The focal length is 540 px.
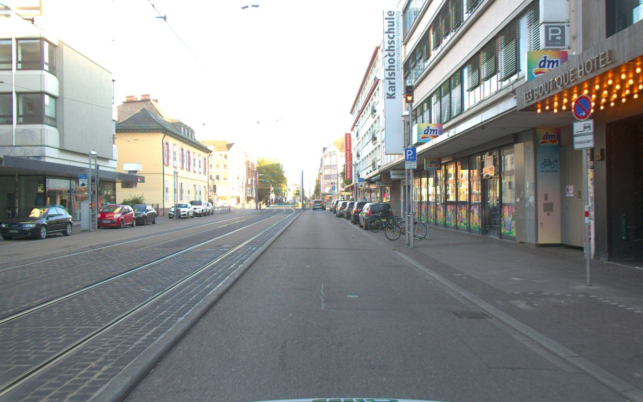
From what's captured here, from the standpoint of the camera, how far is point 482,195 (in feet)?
70.0

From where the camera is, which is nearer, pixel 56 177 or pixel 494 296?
pixel 494 296

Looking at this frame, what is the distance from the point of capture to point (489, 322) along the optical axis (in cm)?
724

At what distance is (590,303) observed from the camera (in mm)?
8089

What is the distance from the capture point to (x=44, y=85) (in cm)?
3369

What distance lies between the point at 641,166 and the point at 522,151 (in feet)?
16.1

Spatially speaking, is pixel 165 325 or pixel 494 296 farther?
pixel 494 296

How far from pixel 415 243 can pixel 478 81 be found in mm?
7012

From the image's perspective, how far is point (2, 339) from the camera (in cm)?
588

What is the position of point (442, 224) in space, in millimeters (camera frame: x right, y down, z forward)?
(6064, 1341, 28238)

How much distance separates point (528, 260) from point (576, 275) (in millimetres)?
2746

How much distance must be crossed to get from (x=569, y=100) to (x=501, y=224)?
8.64m

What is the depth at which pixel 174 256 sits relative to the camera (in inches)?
602

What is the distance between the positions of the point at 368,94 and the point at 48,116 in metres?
39.7

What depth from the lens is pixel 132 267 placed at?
40.6 ft

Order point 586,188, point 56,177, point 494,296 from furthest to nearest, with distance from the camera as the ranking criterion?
point 56,177, point 586,188, point 494,296

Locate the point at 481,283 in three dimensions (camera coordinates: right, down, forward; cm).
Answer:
(296, 157, 1033)

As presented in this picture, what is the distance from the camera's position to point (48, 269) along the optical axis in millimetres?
12342

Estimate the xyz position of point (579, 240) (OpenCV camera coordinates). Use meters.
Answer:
(7.19, 1.15, 15.36)

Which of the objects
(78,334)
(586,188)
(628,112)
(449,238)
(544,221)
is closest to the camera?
(78,334)

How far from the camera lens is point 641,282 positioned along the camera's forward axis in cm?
952

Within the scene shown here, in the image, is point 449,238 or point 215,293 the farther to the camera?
point 449,238

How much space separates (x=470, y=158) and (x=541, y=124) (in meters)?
7.74
